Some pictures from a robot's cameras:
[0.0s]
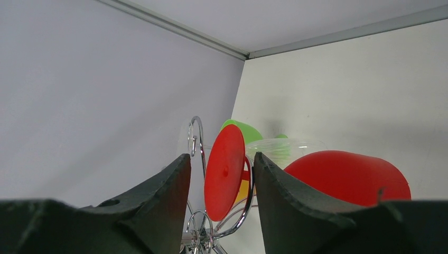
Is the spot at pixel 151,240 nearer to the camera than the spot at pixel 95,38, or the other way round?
the spot at pixel 151,240
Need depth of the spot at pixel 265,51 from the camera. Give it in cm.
about 75.3cm
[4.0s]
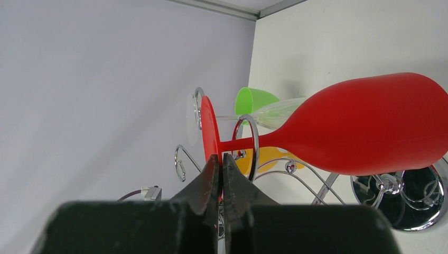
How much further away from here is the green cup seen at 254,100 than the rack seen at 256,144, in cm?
about 33.6cm
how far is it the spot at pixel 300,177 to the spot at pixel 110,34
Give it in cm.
about 64.9cm
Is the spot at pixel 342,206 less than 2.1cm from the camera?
no
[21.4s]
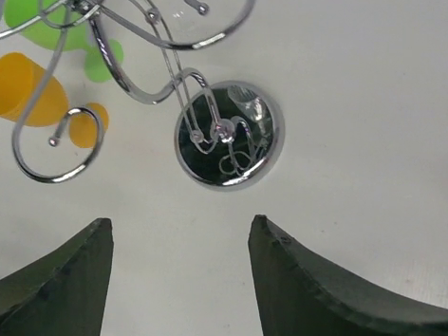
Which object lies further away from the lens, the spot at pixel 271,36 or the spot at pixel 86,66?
the spot at pixel 86,66
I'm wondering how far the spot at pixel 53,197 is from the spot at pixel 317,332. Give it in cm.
about 62.0cm
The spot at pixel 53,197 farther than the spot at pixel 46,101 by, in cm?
about 12.9cm
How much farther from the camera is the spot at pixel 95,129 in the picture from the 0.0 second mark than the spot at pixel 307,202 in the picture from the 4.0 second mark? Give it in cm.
12.4cm
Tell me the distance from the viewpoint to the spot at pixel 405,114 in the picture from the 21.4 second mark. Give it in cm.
about 48.8cm
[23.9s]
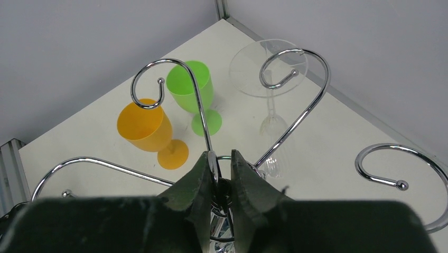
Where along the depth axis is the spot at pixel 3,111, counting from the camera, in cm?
about 56.7cm
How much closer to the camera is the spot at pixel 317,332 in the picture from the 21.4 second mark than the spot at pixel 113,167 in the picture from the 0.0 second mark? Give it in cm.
63.5cm
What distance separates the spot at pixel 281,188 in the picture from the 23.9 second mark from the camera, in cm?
about 46.3cm
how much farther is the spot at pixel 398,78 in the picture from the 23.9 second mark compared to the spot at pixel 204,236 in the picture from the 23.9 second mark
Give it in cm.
about 34.6cm
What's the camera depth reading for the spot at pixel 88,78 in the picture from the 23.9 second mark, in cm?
about 64.2cm
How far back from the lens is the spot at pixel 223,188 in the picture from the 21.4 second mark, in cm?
about 52.9cm
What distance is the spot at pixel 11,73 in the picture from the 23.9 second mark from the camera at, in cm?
about 52.1cm
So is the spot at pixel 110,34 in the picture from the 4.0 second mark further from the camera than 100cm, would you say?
no
